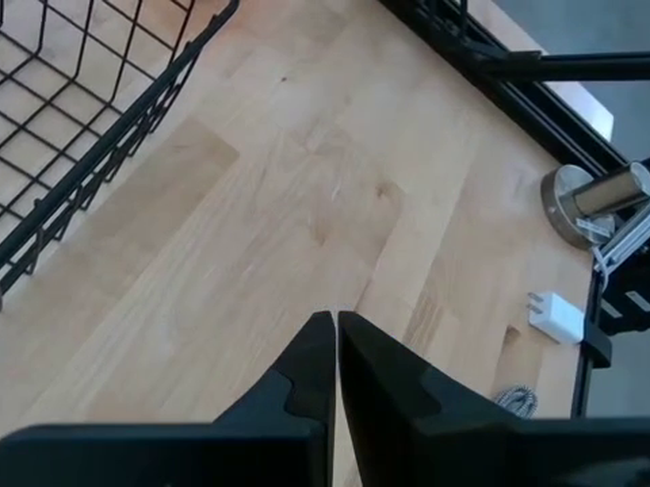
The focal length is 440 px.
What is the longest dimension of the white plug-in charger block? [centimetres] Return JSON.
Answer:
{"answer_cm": 5.3}
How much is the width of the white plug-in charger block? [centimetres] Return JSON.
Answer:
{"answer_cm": 3.7}
